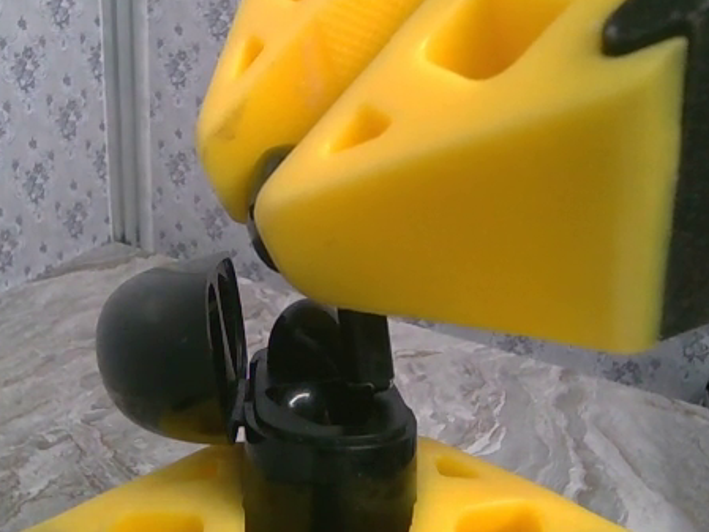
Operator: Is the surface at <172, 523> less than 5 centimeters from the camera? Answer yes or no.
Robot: no
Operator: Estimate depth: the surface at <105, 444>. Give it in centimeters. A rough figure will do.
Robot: 47 centimeters
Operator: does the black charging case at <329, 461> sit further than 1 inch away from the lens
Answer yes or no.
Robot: yes
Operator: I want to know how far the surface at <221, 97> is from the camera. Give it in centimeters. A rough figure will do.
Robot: 7 centimeters
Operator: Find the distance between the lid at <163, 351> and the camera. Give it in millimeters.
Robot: 65 millimeters
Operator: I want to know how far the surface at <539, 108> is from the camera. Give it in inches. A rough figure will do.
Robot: 2 inches
